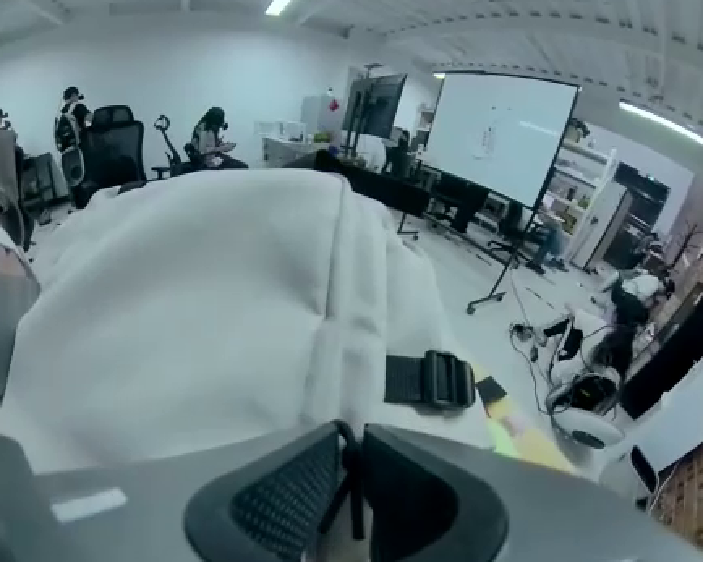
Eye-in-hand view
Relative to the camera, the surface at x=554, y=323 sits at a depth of 1.43 metres.
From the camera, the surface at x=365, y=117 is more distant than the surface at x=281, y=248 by 2.41 metres.
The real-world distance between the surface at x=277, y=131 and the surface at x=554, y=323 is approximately 4.00 metres.
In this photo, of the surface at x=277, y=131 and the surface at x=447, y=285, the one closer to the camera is the surface at x=447, y=285.
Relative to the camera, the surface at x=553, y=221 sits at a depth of 2.65 metres.
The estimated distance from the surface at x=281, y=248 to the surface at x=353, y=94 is 3.36 metres.
